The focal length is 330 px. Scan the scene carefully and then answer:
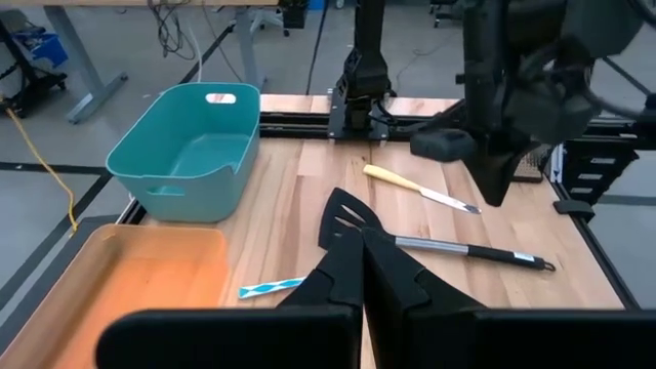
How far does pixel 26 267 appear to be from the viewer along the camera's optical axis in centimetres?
146.4

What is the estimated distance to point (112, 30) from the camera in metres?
3.521

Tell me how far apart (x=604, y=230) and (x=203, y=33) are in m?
3.600

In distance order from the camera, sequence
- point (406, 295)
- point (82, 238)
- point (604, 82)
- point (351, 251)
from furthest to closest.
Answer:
point (604, 82), point (82, 238), point (351, 251), point (406, 295)

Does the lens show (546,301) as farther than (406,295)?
Yes

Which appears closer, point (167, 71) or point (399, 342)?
point (399, 342)

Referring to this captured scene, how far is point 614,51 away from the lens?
9.49 inches

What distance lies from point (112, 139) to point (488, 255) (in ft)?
7.861

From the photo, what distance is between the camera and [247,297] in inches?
17.68

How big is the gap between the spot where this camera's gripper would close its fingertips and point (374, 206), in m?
0.469

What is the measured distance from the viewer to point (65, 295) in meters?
0.409

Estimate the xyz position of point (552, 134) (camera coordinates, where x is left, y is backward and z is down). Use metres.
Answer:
(-0.189, -0.279, -0.045)

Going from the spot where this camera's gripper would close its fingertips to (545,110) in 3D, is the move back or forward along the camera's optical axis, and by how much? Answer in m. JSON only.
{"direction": "forward", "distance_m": 0.166}

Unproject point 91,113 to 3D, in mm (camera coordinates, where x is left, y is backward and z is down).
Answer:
(1741, -2394, -541)

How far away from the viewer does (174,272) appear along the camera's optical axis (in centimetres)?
48.2

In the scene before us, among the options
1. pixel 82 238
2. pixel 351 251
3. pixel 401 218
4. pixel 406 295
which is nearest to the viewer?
pixel 406 295

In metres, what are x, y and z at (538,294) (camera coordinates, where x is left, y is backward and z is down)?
(-0.286, -0.452, 0.147)

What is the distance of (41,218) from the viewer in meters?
1.667

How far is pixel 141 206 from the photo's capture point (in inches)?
21.85

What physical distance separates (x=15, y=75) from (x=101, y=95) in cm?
50.0

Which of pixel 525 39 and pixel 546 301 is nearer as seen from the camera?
pixel 525 39

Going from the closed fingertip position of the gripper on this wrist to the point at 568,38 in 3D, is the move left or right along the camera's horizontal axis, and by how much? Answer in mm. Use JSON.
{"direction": "right", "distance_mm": 160}

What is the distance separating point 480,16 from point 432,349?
0.319m

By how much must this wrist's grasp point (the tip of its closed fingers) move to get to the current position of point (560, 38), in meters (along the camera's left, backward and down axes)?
(-0.158, -0.131, -0.128)

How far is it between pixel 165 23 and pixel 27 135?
118.7 centimetres

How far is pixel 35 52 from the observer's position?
2.536 metres

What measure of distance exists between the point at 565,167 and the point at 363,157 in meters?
0.436
